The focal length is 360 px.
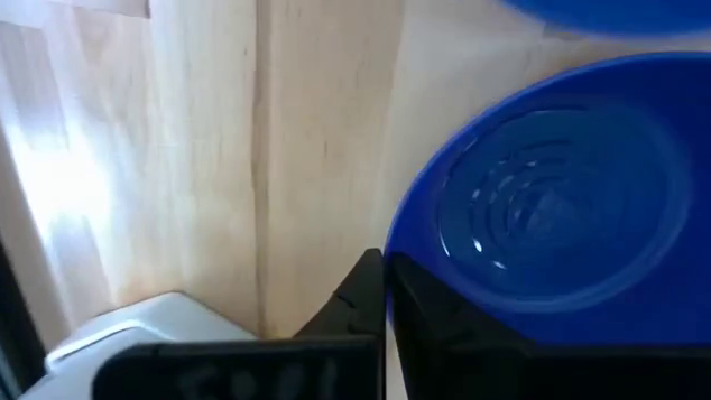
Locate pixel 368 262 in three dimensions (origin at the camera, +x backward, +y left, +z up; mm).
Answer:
(-96, -3, -17)

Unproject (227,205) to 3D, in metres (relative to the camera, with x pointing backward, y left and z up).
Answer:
(-0.159, 0.056, -0.003)

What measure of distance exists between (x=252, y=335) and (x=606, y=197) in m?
0.17

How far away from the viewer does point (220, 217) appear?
163 millimetres

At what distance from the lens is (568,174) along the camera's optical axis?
0.419ft

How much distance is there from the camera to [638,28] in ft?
0.36

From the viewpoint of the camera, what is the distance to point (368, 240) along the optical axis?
157mm

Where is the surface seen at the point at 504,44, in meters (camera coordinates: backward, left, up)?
(-0.117, -0.048, 0.050)

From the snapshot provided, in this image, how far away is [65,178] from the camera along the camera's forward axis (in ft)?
0.55

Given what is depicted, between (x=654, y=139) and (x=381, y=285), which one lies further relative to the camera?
(x=654, y=139)

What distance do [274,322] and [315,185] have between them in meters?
0.08

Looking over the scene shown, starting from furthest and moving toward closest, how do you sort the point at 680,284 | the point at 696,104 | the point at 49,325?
the point at 49,325, the point at 680,284, the point at 696,104

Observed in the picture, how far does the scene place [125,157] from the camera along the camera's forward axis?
156mm

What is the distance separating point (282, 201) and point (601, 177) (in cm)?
12.2

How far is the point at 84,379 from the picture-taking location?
0.15 m

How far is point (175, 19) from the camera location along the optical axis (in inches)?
5.06

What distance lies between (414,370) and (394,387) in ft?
0.43

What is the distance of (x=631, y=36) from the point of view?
11.0cm

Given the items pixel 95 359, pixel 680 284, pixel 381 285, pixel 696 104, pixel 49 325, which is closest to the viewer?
pixel 381 285

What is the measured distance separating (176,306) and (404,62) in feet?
0.52

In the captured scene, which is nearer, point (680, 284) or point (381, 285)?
point (381, 285)

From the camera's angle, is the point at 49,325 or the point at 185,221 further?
the point at 49,325

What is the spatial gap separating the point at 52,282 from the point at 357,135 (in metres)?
0.19
